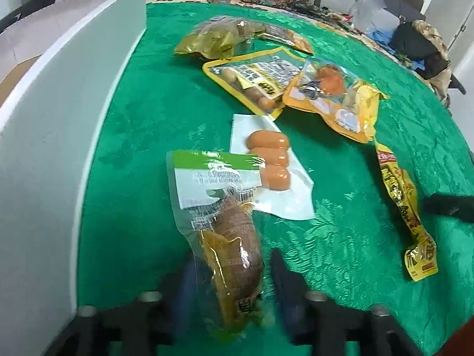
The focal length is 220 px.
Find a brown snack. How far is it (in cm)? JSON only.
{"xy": [261, 138], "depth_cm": 17.4}
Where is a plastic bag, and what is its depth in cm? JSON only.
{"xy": [327, 89], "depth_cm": 20.8}
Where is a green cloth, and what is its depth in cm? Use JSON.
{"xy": [166, 106], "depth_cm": 19.6}
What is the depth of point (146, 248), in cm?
13.6
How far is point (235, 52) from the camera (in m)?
0.211
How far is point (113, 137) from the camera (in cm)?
17.1
